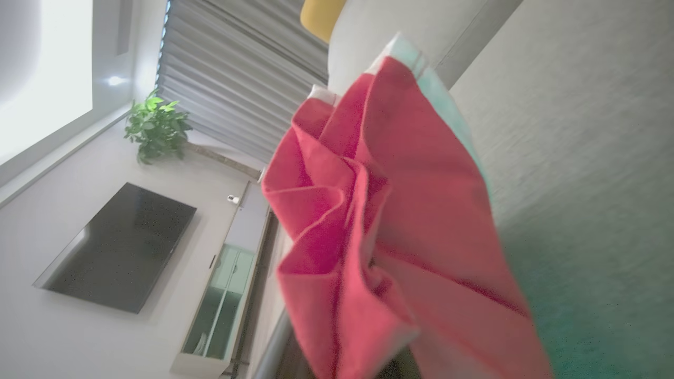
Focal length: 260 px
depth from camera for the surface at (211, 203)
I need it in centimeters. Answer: 305.2 cm
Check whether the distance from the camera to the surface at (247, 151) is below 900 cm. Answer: yes
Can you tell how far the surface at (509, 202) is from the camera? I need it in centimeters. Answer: 15.9 cm
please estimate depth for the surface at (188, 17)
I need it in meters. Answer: 2.955 m
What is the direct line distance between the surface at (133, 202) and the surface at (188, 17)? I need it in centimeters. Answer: 225.5 cm
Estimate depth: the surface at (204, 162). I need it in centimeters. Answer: 340.0 cm
